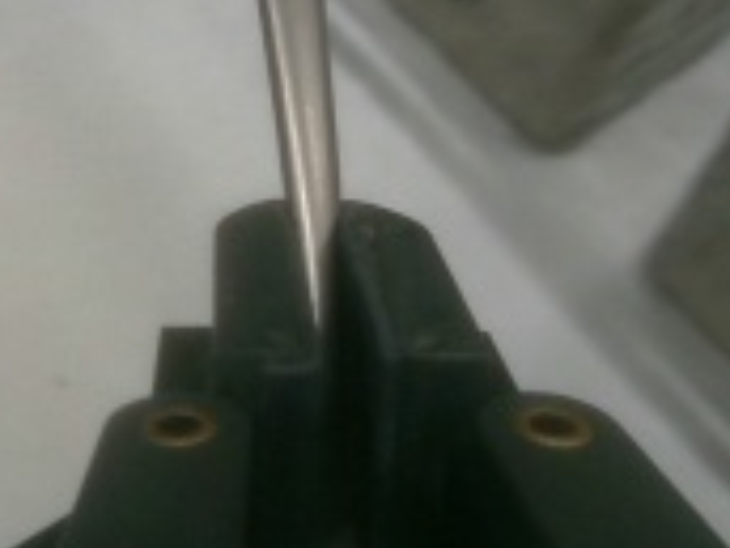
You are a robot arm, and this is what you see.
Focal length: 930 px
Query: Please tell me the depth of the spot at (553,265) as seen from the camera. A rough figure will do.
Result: Approx. 10 inches
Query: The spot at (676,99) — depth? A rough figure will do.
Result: Approx. 10 inches
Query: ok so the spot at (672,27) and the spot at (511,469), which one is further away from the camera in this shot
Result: The spot at (672,27)
